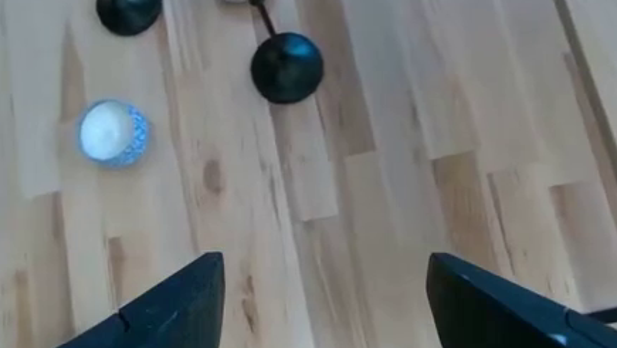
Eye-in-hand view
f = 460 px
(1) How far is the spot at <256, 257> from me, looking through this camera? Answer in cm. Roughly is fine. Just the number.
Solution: 41
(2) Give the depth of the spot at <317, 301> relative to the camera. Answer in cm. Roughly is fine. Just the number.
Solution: 40
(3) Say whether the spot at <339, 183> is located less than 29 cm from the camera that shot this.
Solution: no
